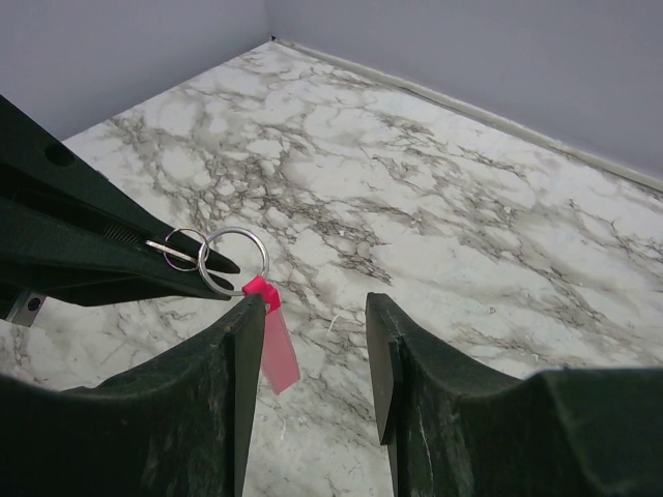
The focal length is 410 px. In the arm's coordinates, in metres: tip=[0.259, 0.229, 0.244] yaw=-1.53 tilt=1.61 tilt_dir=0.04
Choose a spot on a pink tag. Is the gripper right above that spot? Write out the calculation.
Pink tag: pixel (280, 364)
Spot straight below the gripper: (333, 467)
Error right in the image ≈ -0.023 m
Error up in the image ≈ 0.013 m
Image right, in the arm's axes = (cos(yaw), sin(yaw)) = (cos(-1.53), sin(-1.53)) = (0.041, -0.999)
Image up, in the arm's axes = (-sin(yaw), cos(yaw)) = (0.999, 0.041)
Move = error right · image right + error up · image up = -0.023 · (0.041, -0.999) + 0.013 · (0.999, 0.041) = (0.012, 0.024) m
New position = tip + move = (0.259, 0.229) + (0.012, 0.024) = (0.271, 0.253) m
Length of the move = √(0.012² + 0.024²) = 0.027 m
Lined up (within 0.02 m)? 0.027 ≥ 0.02, so no
